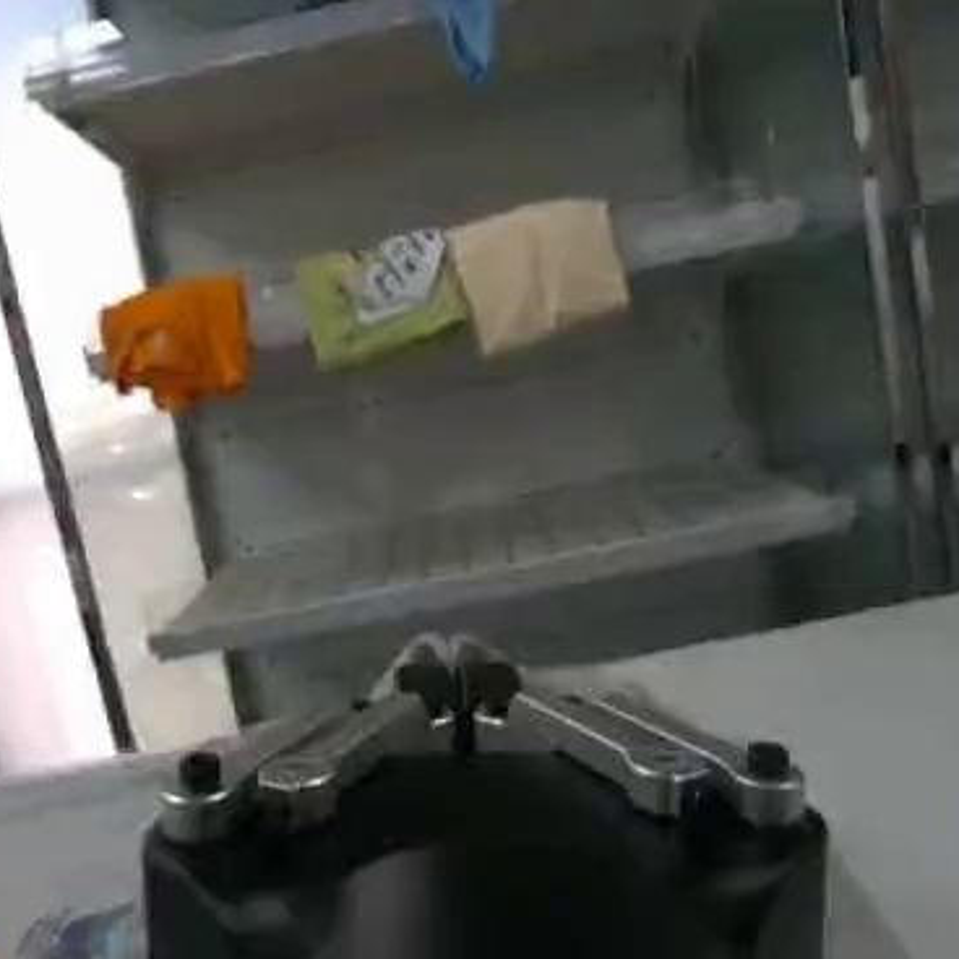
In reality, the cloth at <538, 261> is 18 centimeters wide.
